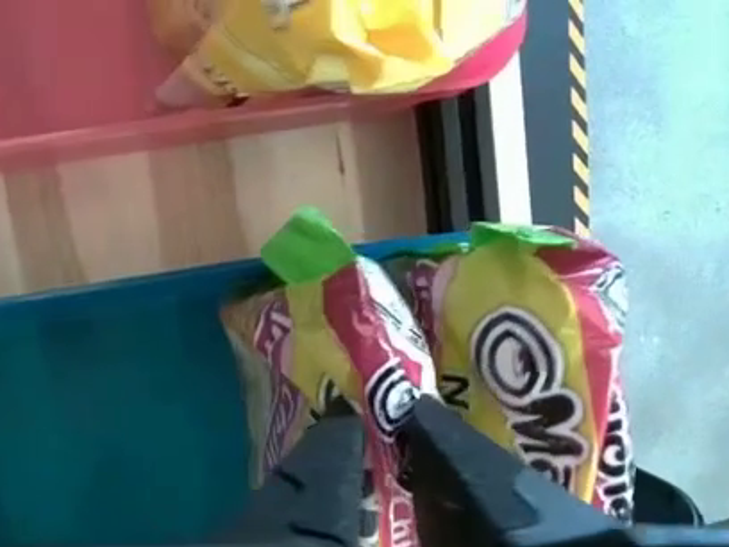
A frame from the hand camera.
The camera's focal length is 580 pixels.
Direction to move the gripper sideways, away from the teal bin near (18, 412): right.
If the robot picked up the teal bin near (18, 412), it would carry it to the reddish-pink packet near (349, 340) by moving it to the right in the frame.
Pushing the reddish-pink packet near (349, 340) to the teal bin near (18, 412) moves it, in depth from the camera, farther
